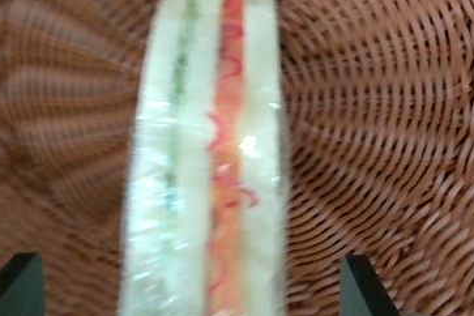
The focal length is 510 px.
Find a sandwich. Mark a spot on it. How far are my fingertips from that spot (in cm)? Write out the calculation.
Where the fingertips would meet: pixel (195, 261), depth ~ 16.3 cm
Sandwich: pixel (205, 225), depth ~ 15.8 cm
Forward = object depth - fingertip depth = 15.8 - 16.3 = -0.5 cm
Right of the fingertips ~ 0.3 cm
Down from the fingertips ~ -1.3 cm
Distance = sqrt(forward**2 + right**2 + down**2) = sqrt((-0.5)**2 + 0.3**2 + (-1.3)**2) = 1.4 cm
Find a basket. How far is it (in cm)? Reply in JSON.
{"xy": [439, 41], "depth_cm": 21.5}
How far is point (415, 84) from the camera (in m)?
0.22
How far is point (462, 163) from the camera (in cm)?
23.0
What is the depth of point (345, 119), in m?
0.23
